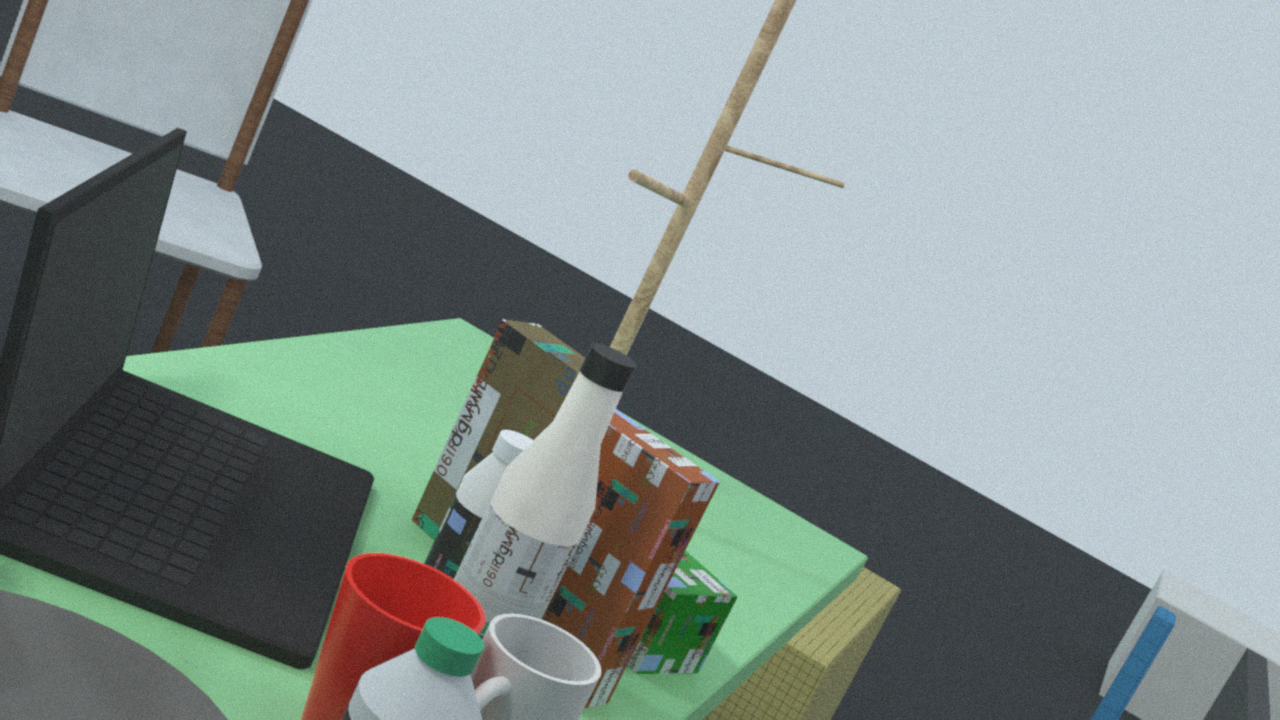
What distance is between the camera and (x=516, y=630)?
0.91 m

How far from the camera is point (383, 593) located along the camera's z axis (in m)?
0.88

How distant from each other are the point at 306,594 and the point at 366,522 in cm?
17.1

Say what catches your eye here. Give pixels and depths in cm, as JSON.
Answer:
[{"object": "bottle", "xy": [545, 497], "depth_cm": 94.1}]

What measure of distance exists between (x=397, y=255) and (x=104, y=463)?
376.6 centimetres

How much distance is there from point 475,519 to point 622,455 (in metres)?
0.11

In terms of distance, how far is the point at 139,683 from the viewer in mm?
807

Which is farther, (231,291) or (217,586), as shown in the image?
(231,291)

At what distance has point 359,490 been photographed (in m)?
1.17

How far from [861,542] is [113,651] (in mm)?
3447

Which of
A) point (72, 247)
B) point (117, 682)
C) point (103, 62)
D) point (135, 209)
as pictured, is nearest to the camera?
point (117, 682)

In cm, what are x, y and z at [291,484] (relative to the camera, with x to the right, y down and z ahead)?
(-24.8, 8.9, 112.2)

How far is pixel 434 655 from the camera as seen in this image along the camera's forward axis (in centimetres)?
73.3

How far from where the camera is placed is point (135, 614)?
895 mm

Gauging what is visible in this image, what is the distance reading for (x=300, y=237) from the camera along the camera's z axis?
4453 millimetres

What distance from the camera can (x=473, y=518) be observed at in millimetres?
1047

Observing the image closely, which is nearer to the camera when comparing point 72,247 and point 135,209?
point 72,247

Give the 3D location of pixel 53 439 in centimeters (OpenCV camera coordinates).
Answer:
(-37.8, 5.1, 101.6)
